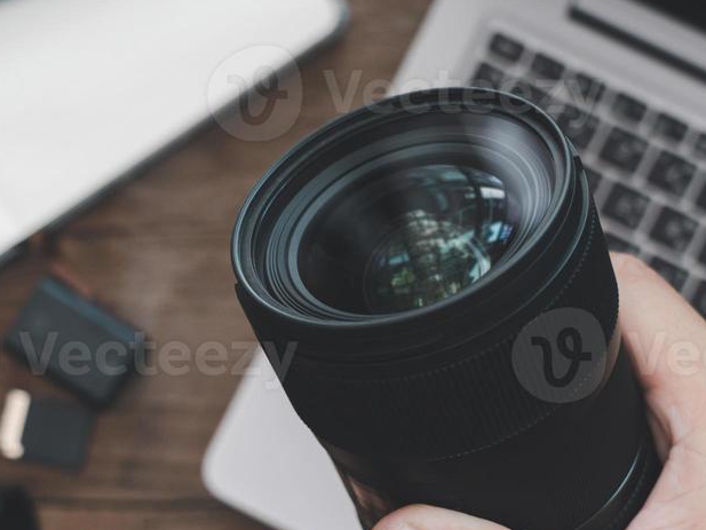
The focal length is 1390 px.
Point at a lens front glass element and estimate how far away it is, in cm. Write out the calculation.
Pixel: (420, 213)
Edge pixels: (292, 274), (545, 149)
Span in the image = sqrt((545 - 292)^2 + (274 - 149)^2) = 282 px
True span ≈ 6.5 cm
Depth = focal length * true span / span in the image = 1390 * 6.5 / 282 = 32.0 cm
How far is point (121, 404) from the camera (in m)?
0.468
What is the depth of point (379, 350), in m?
0.277
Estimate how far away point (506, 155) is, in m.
0.311
